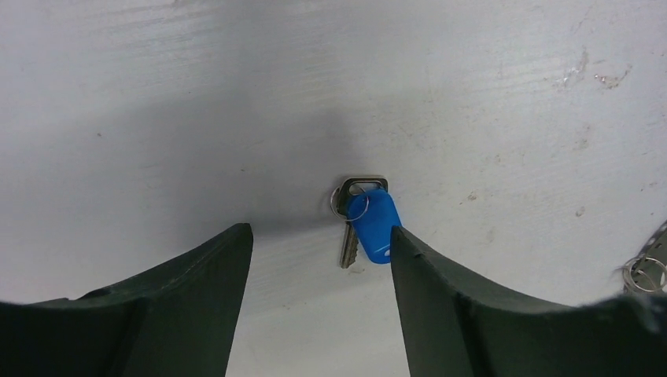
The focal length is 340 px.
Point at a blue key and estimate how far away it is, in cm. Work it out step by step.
Pixel: (374, 223)
Endpoints: (358, 236), (398, 216)
Size in pixels = √((398 − 358)² + (236 − 216)²) = 45 px
Real size ≈ 2.2 cm
Depth = focal length × real size / size in pixels = 340 × 2.2 / 45 = 16.6 cm
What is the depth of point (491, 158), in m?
0.17
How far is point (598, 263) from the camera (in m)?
0.23
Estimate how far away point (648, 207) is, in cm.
20.9
